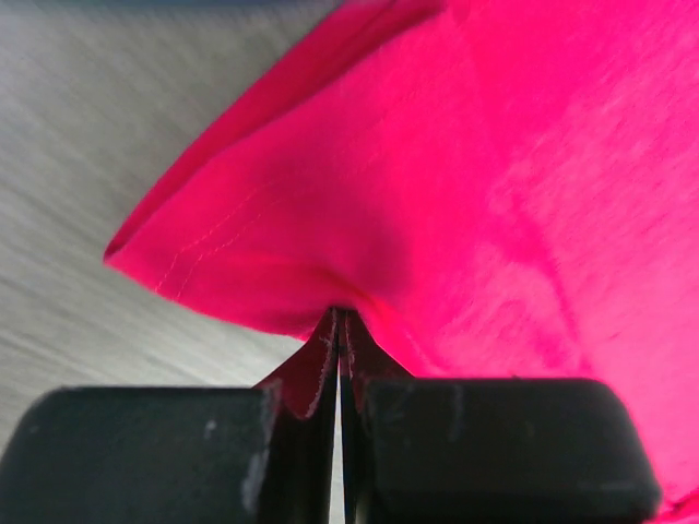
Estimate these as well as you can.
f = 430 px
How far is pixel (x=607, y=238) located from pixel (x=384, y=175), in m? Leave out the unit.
0.101
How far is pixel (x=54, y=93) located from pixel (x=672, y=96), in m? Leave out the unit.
0.183
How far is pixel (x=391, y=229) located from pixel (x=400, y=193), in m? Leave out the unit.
0.012
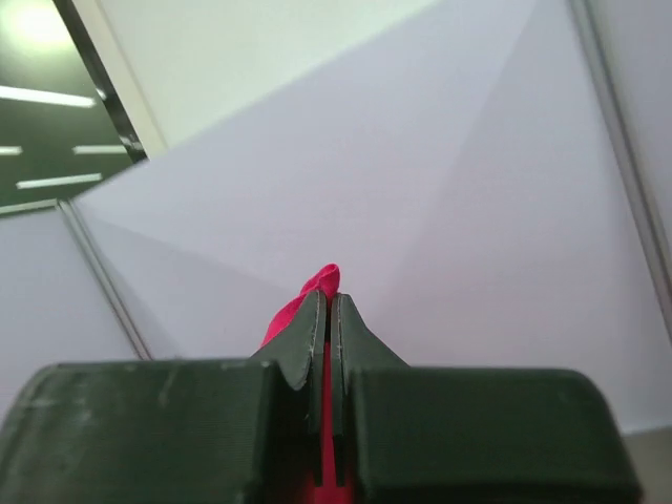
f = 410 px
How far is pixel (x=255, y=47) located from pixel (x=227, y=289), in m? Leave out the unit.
0.746
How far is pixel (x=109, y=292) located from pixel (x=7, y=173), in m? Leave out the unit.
2.095
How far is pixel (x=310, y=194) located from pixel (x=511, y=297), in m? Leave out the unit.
0.468
